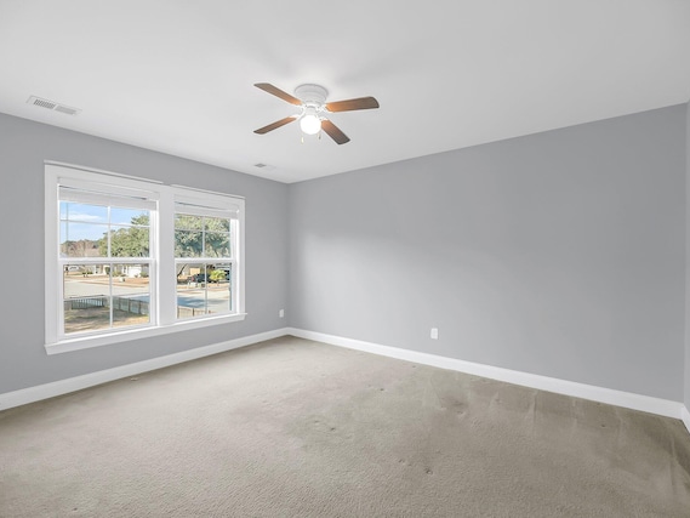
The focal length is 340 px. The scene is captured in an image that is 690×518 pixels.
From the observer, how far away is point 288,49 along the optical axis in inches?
79.7

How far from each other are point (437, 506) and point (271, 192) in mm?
4537

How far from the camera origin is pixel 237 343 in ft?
15.8

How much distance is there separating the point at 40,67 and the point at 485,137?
3.70m

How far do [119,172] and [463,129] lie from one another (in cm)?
360

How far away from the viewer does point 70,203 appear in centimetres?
337

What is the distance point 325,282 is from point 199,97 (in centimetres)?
309

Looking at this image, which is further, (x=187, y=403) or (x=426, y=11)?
(x=187, y=403)

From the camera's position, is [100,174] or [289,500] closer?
[289,500]

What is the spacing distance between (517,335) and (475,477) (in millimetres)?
1847

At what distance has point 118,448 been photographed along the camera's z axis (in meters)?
2.33

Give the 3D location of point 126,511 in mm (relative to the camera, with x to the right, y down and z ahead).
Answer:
(-1136, 1312, 1762)

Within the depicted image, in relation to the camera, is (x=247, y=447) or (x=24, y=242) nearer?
(x=247, y=447)

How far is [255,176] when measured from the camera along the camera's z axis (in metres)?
5.07

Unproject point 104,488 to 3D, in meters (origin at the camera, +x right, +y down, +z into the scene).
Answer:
(-1.37, 1.31, 1.94)

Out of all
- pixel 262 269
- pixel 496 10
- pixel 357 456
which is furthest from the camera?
pixel 262 269

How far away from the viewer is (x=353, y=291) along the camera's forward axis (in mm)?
4836

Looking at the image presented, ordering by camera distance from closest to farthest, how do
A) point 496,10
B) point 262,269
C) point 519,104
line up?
point 496,10 → point 519,104 → point 262,269

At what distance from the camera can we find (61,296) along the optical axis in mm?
3254

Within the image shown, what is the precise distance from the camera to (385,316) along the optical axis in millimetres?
4528

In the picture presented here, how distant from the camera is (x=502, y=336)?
361cm

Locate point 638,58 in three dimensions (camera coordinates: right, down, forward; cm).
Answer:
(183, -125, 212)

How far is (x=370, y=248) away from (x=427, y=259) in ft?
2.81
